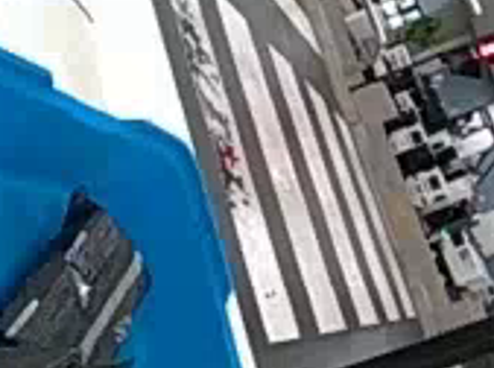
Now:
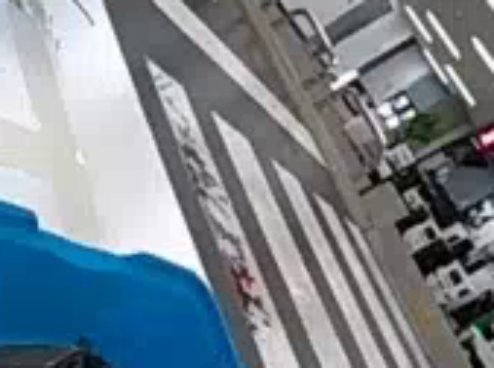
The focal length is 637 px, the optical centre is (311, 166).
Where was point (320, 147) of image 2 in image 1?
[317, 36]
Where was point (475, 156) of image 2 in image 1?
[471, 66]
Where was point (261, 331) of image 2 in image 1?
[240, 209]
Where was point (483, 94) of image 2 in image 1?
[491, 4]
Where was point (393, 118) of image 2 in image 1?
[396, 17]
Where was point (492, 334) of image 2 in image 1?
[461, 240]
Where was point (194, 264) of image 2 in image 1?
[184, 136]
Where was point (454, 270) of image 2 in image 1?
[434, 175]
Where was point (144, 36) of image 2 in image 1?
out of view
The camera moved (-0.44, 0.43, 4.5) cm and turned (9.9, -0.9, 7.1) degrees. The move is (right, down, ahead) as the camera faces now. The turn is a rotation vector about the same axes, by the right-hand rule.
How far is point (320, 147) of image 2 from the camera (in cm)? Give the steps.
Match in image 1: (317, 36)
Lens distortion: small
With the camera's turn undone = (317, 36) rotated by (-9.9, 0.9, -7.1) degrees = (318, 147)
Parallax in x = 318 - 320 = -2 px, too small to triangulate
Estimated depth: about 743.6 cm
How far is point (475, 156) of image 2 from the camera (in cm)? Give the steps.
Match in image 1: (471, 66)
Lens distortion: small
With the camera's turn undone = (471, 66) rotated by (-9.9, 0.9, -7.1) degrees = (473, 157)
Parallax in x = 473 - 475 = -2 px, too small to triangulate
Estimated depth: about 715.6 cm
